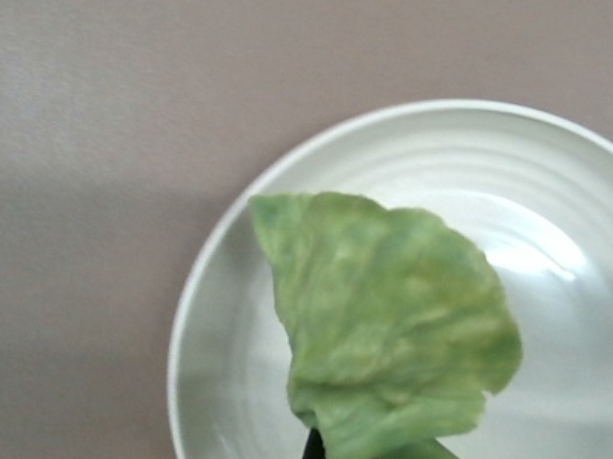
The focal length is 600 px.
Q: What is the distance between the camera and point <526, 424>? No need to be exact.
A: 8 inches
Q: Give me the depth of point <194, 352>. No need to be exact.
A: 8 inches
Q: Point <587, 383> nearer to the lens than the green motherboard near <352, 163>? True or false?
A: Not in frame
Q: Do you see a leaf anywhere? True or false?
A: True
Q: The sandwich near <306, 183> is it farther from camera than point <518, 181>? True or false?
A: Not in frame
